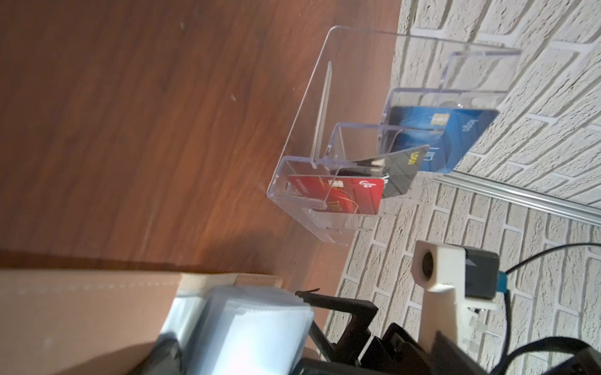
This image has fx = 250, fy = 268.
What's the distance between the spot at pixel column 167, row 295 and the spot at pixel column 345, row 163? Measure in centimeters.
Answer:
Roughly 9.5 centimeters
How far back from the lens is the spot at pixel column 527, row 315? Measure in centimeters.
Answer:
Roughly 61.4 centimeters
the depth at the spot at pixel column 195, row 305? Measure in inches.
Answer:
Roughly 3.9 inches
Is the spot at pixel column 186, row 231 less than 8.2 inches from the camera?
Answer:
Yes
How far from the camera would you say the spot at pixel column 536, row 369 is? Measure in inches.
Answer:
Roughly 22.7 inches
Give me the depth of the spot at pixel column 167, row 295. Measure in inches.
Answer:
Roughly 3.3 inches
